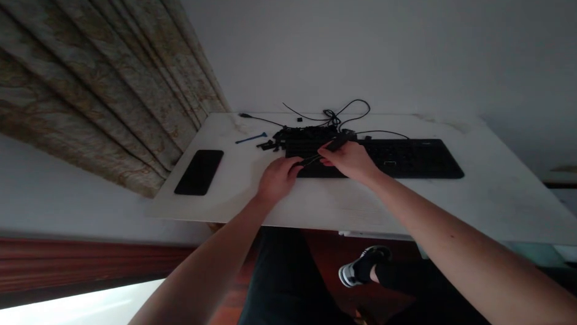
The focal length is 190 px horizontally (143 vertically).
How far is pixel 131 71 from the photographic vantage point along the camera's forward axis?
0.970 feet

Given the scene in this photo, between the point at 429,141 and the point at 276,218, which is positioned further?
the point at 429,141

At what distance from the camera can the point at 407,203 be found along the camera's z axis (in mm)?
284

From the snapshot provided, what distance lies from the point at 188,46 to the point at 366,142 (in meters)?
0.541

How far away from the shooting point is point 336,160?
364 millimetres

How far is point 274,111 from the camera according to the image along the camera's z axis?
62.3 centimetres

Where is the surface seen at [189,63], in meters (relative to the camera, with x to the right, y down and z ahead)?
(-0.243, -0.322, 0.426)

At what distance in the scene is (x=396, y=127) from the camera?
547 millimetres

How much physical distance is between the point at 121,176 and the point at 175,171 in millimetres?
114

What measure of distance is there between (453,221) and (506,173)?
33.7 centimetres

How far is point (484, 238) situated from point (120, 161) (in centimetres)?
57.5

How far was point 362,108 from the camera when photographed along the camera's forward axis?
1.892 ft

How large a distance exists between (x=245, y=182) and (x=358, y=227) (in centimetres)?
28.6

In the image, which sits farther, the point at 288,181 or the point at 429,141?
the point at 429,141

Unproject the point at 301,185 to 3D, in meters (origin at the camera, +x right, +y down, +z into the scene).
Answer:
(0.032, 0.069, 0.475)

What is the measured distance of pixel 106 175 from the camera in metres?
0.374

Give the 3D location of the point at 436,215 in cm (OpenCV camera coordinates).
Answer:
(19.6, 9.0, 27.0)

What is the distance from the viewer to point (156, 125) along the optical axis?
16.09 inches

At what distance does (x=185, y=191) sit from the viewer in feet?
1.561

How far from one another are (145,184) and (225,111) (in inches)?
14.26
